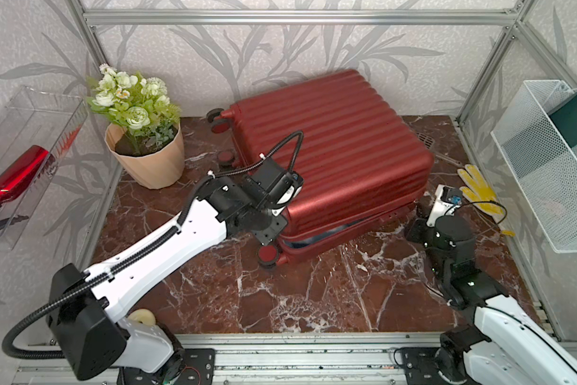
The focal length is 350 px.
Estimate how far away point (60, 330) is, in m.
0.44
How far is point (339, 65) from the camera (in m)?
1.12
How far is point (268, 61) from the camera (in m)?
1.10
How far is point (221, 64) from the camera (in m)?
1.11
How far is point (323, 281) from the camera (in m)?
0.88
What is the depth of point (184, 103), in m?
1.21
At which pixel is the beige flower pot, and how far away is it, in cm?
(152, 158), 91.2 cm
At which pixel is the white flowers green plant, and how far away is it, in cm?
(150, 118), 87.0 cm
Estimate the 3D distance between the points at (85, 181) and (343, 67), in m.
0.85
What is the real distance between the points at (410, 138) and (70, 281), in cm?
72.4
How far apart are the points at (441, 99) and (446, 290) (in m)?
0.78
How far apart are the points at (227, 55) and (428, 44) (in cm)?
61.5
